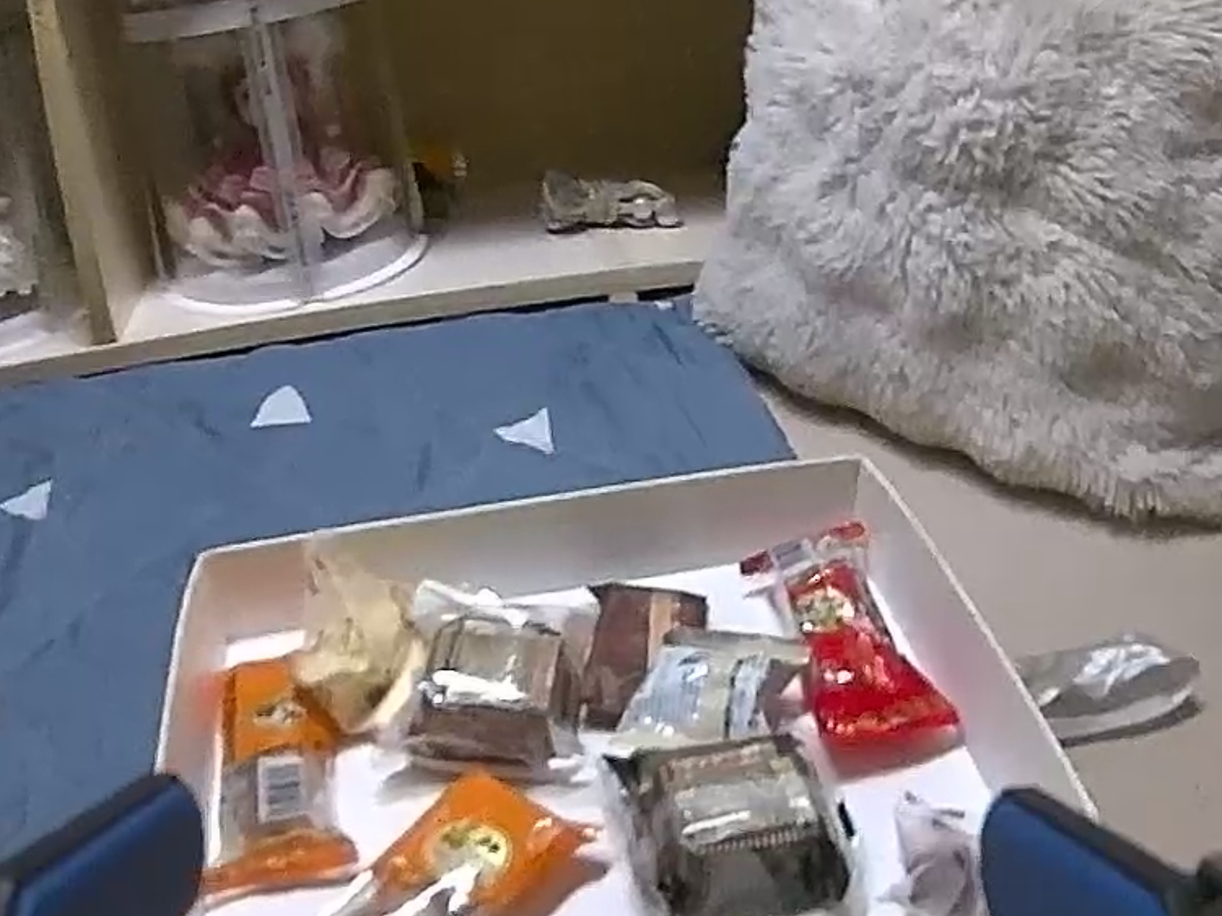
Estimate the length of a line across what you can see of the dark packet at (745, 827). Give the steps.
Actual span ≈ 7.7 cm
Edges: (625, 846), (840, 812)
Span in pixels = √((840 - 625)² + (846 - 812)²) = 218 px
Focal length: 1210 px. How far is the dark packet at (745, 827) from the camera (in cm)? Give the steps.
Depth = focal length × actual span / span in pixels = 1210 × 7.7 / 218 = 42.7 cm
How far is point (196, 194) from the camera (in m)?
0.81
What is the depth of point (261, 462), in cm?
66.0
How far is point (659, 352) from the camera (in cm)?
72.9
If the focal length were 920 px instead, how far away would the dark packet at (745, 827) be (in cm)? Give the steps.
Depth = focal length × actual span / span in pixels = 920 × 7.7 / 218 = 32.5 cm
